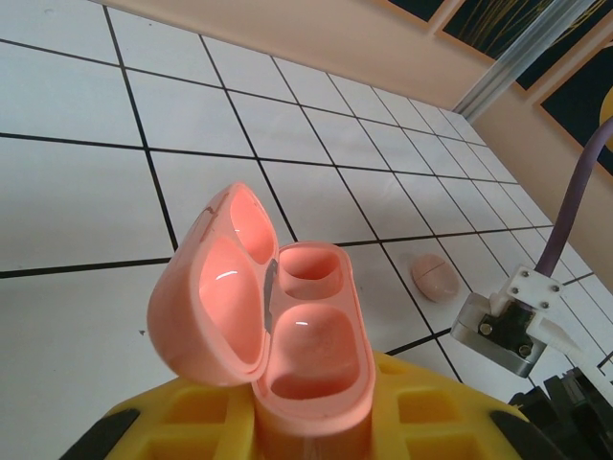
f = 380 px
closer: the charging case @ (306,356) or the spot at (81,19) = The charging case @ (306,356)
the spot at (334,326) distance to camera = 0.078 meters
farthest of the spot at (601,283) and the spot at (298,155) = The spot at (601,283)
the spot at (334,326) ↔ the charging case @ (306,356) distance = 0.009 meters
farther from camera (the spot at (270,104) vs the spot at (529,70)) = The spot at (529,70)
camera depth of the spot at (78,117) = 0.273 meters
